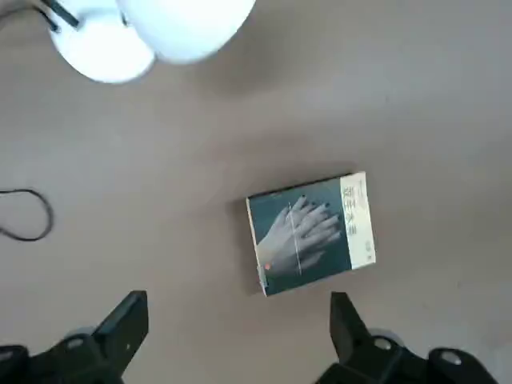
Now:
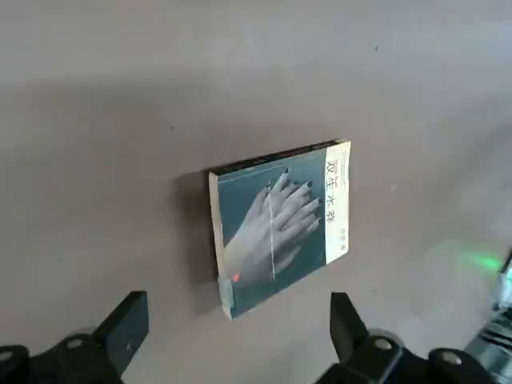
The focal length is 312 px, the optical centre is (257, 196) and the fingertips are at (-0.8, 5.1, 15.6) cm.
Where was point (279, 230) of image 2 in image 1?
[301, 238]
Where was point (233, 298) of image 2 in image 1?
[266, 280]
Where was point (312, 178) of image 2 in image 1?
[329, 201]
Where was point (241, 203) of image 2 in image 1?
[268, 217]
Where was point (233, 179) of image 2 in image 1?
[262, 201]
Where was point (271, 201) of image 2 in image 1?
[292, 216]
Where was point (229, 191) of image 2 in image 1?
[258, 209]
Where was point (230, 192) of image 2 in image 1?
[260, 209]
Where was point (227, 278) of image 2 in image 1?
[261, 266]
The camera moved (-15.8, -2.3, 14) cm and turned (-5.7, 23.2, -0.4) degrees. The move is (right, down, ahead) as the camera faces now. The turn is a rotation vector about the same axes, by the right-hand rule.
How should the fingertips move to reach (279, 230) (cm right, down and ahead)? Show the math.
In image 1: (301, 238)
Lens distortion: small
Without the rotation = (301, 238) rotated by (5.7, -23.2, 0.4) degrees = (172, 207)
Parallax in x = 172 − 279 = -107 px
Pixels from centre = 172 − 257 = -85 px
Depth = (focal length × move right − pixels from centre × move ahead) / parallax = (312 × (-15.8) − (-85) × 14) / (-107) = (-4929.6 − (-1190)) / (-107) = -3739.6 / (-107) = 34.9 cm
Right of the camera = (x − centre x) × depth / focal length = (279 − 257) × 34.9 / 312 = 2.5 cm
Down from the camera = (y − centre y) × depth / focal length = (230 − 196) × 34.9 / 312 = 3.8 cm
From the fingertips = (right, down, depth) − fingertips = (2.5, 3.8, 34.9) − (-0.8, 5.1, 15.6) = (3.3, -1.3, 19.3) cm
Between the fingers? no
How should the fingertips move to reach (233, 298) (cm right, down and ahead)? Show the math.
In image 1: (266, 280)
Lens distortion: small
Without the rotation = (266, 280) rotated by (5.7, -23.2, 0.4) degrees = (134, 252)
Parallax in x = 134 − 233 = -99 px
Pixels from centre = 134 − 257 = -123 px
Depth = (focal length × move right − pixels from centre × move ahead) / parallax = (312 × (-15.8) − (-123) × 14) / (-99) = (-4929.6 − (-1722)) / (-99) = -3207.6 / (-99) = 32.4 cm
Right of the camera = (x − centre x) × depth / focal length = (233 − 257) × 32.4 / 312 = -2.5 cm
Down from the camera = (y − centre y) × depth / focal length = (298 − 196) × 32.4 / 312 = 10.6 cm
From the fingertips = (right, down, depth) − fingertips = (-2.5, 10.6, 32.4) − (-0.8, 5.1, 15.6) = (-1.7, 5.5, 16.8) cm
Between the fingers? no
